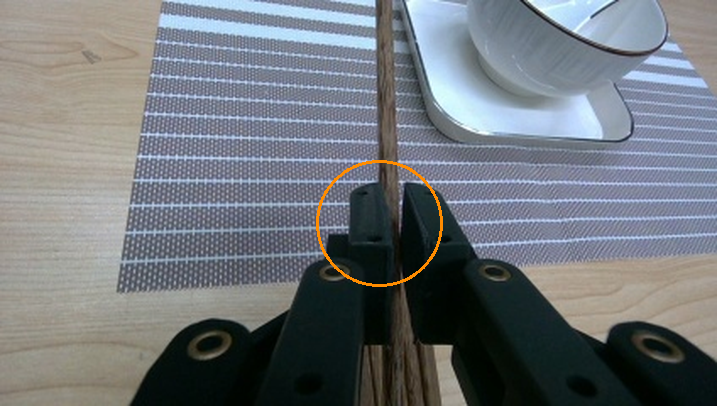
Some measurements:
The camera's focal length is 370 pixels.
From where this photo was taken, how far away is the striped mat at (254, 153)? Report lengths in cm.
18.5 centimeters, roughly.
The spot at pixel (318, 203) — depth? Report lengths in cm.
18.1 centimeters, roughly.
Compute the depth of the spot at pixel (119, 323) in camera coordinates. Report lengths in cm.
Somewhere near 13.8 centimeters.
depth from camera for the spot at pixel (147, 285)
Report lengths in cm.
It's about 14.6 centimeters away.
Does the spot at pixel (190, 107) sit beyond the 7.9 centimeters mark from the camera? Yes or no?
yes
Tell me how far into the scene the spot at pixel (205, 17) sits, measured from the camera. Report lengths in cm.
22.0 centimeters.
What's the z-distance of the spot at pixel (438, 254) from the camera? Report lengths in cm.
About 7.7 centimeters.
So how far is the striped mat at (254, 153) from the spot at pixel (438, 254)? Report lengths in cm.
approx 13.4 centimeters
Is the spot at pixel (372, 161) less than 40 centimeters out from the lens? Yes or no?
yes
